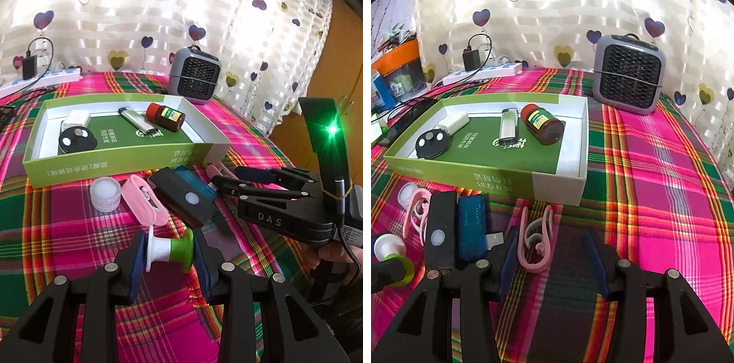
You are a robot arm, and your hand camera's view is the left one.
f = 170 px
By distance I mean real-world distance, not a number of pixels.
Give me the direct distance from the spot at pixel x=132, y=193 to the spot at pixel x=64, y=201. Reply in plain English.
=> Straight-line distance, the spot at pixel x=132, y=193 to the spot at pixel x=64, y=201: 6.5cm.
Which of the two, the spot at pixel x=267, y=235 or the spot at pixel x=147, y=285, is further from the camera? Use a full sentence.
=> Between the spot at pixel x=267, y=235 and the spot at pixel x=147, y=285, the greater distance from the camera belongs to the spot at pixel x=267, y=235.
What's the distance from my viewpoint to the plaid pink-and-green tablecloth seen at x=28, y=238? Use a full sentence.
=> In camera coordinates, the plaid pink-and-green tablecloth seen at x=28, y=238 has a depth of 9.2cm.
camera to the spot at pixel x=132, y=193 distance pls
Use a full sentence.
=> Seen from the camera, the spot at pixel x=132, y=193 lies at a depth of 13.6cm.
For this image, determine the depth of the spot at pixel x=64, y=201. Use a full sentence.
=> The z-distance from the camera to the spot at pixel x=64, y=201 is 12.7cm.
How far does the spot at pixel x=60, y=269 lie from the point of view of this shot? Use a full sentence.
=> Along the camera's viewing axis, the spot at pixel x=60, y=269 is 8.9cm out.
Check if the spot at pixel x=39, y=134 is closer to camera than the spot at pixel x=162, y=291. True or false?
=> False
